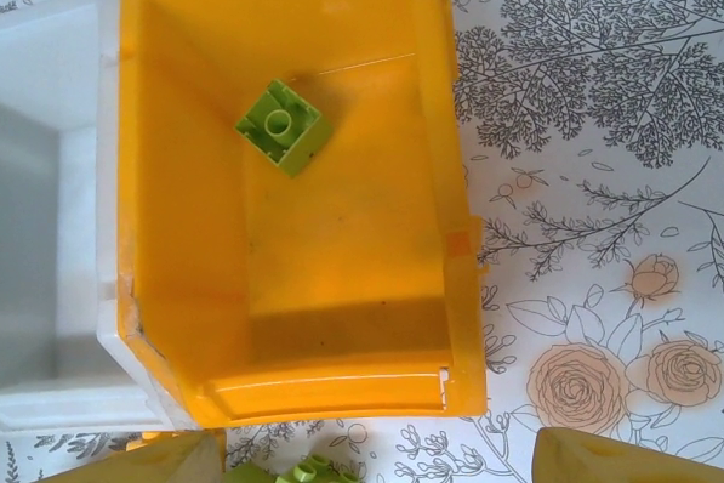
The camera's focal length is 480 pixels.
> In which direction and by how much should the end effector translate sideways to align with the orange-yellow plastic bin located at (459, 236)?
right: 25 millimetres
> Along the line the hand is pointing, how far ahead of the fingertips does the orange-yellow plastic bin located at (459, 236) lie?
about 61 millimetres
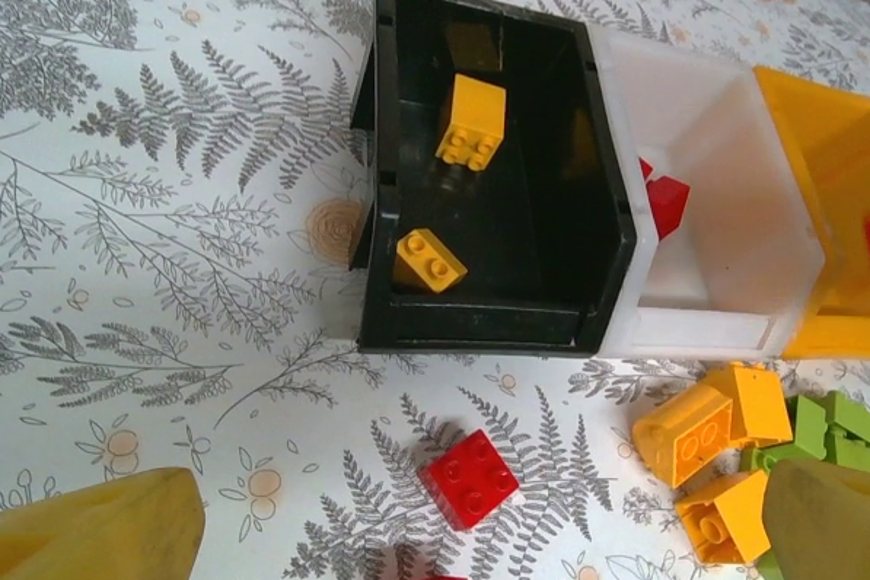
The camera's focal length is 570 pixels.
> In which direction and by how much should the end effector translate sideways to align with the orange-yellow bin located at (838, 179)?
right: 268 millimetres
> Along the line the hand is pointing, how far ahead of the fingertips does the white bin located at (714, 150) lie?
about 303 millimetres
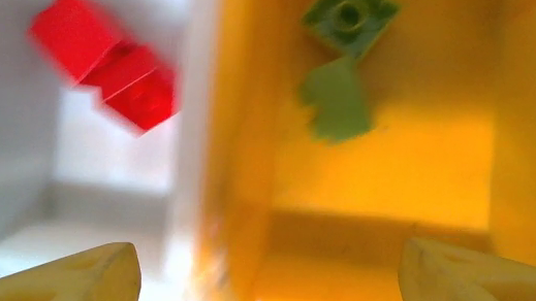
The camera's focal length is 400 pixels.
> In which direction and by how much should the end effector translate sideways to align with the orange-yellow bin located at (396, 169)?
right: 61 millimetres
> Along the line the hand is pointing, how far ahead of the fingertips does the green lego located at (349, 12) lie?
about 106 millimetres
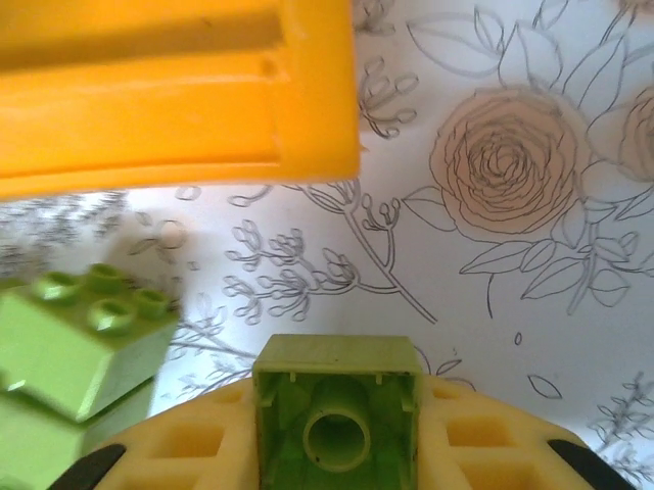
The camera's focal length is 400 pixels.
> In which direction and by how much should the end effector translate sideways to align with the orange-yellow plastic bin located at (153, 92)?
left: 33 millimetres
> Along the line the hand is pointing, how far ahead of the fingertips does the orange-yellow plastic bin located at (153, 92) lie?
about 7 millimetres
